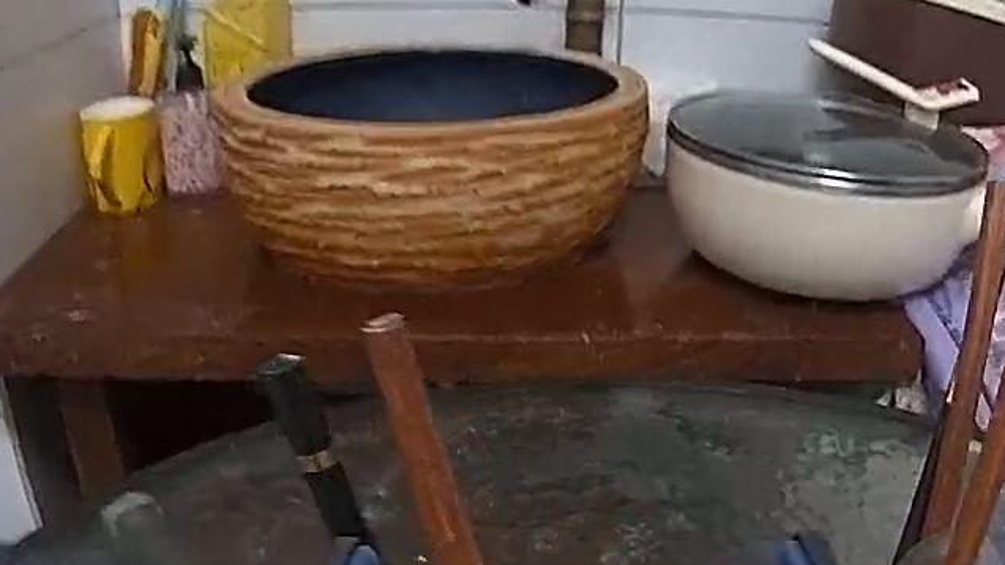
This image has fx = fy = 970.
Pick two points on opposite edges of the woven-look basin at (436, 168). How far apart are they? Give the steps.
Physical size ≈ 34.0 cm
Edge pixels: (224, 169), (638, 169)
Size in pixels = 638 - 224 = 414 px
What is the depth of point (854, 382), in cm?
76.8
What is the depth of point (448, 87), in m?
0.979
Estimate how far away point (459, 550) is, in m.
0.198
